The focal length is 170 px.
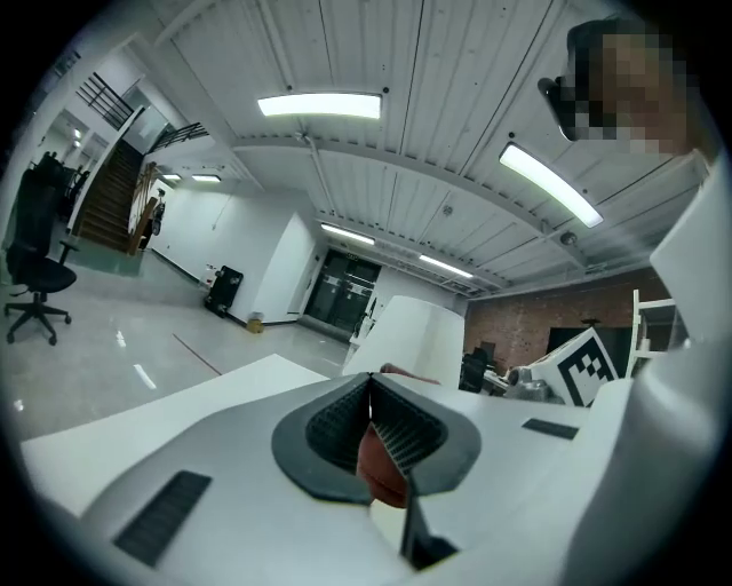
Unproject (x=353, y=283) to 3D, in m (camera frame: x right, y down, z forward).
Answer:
(-0.312, -0.229, 4.381)

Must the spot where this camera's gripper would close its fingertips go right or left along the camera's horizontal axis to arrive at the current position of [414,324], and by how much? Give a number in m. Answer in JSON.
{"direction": "right", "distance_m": 0.063}

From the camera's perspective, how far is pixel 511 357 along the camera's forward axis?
257.3 centimetres

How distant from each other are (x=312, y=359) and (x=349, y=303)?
1868 millimetres

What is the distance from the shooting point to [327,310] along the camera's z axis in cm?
430.8

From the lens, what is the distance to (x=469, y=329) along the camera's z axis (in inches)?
166.80

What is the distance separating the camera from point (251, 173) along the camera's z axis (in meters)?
2.523

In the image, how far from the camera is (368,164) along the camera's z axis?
6.425 ft

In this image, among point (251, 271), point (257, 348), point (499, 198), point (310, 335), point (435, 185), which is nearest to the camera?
point (499, 198)

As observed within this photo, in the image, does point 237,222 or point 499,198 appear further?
point 237,222

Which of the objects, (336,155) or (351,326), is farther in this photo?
(351,326)

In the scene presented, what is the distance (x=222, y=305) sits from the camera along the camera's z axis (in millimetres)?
2575

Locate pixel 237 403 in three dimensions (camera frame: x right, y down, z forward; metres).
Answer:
(-0.312, 0.270, 0.316)

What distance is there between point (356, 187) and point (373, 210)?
0.583 m

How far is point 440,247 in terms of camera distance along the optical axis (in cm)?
336.9

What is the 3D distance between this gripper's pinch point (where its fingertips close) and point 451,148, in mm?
2116

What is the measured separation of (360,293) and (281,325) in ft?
6.789

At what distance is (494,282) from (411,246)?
6.820 feet

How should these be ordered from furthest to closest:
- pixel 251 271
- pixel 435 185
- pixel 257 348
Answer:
1. pixel 251 271
2. pixel 257 348
3. pixel 435 185

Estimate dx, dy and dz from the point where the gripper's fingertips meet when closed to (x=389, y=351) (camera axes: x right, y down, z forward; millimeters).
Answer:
(26, 33, 131)

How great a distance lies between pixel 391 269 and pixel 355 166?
9.136 feet

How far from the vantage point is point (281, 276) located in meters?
3.257

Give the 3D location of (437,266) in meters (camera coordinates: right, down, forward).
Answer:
(1.742, -0.640, 4.010)

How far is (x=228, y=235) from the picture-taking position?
2852 millimetres

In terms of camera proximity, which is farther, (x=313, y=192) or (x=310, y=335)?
(x=310, y=335)

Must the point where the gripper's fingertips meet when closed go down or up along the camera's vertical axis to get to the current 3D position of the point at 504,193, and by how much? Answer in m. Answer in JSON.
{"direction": "up", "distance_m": 1.206}

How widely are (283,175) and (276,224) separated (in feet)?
3.022
